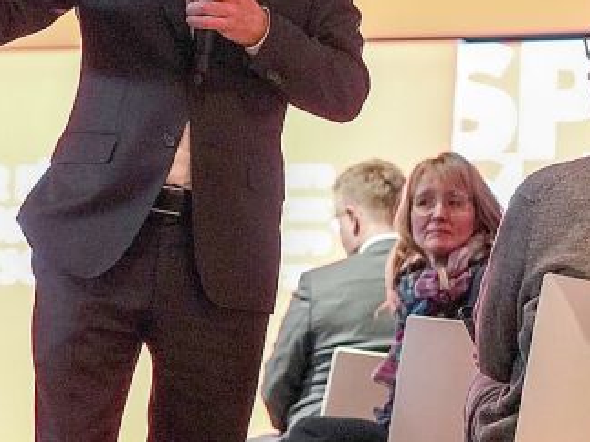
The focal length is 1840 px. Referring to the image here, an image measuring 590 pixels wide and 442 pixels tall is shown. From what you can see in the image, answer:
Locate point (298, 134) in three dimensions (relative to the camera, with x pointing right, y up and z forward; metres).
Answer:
(0.01, 0.34, 7.13)

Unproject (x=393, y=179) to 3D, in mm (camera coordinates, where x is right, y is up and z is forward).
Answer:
(283, 118, 5300)

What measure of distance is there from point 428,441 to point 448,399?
96 millimetres

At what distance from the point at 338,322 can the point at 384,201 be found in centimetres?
59

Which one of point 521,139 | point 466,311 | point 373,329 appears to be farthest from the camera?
point 521,139

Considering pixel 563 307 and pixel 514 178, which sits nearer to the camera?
pixel 563 307

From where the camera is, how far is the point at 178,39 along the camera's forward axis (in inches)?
113

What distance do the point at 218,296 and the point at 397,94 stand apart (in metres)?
4.33

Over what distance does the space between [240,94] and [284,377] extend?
2.09m

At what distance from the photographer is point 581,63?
22.3 ft

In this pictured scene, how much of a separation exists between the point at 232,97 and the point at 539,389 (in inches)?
29.3

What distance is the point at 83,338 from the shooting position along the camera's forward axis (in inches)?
110

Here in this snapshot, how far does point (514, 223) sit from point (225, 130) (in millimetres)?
500

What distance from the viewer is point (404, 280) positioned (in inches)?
170

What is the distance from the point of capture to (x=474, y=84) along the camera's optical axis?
6.91m

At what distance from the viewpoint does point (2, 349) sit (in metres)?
7.46

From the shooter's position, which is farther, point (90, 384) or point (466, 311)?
point (466, 311)

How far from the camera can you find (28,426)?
748cm

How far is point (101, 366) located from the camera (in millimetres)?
2822

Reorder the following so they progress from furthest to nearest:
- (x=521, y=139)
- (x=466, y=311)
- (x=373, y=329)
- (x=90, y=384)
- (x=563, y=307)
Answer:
(x=521, y=139)
(x=373, y=329)
(x=466, y=311)
(x=90, y=384)
(x=563, y=307)

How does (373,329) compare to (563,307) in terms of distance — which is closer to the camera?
(563,307)

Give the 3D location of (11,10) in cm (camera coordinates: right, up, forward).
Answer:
(-44, 33, 285)

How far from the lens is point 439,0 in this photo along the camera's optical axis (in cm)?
696
